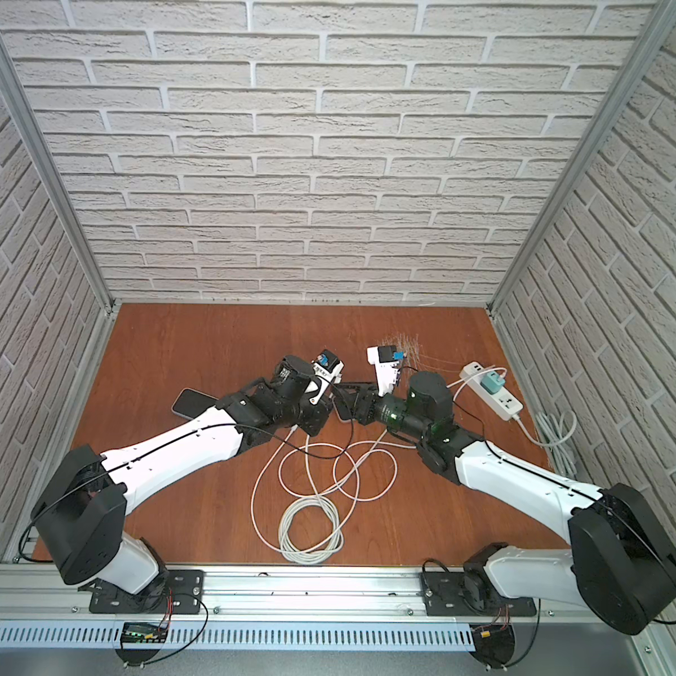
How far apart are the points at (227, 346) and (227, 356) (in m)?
0.03
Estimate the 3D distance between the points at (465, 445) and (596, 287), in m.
0.54
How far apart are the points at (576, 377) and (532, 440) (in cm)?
17.4
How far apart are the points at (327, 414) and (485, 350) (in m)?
0.66
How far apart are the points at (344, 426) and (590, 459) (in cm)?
53.3
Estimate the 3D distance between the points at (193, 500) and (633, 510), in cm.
72.6
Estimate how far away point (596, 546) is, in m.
0.42
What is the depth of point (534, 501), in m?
0.50
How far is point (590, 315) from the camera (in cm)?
89.0
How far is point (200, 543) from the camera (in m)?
0.81
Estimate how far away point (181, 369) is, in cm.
107.3
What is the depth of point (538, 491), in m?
0.50
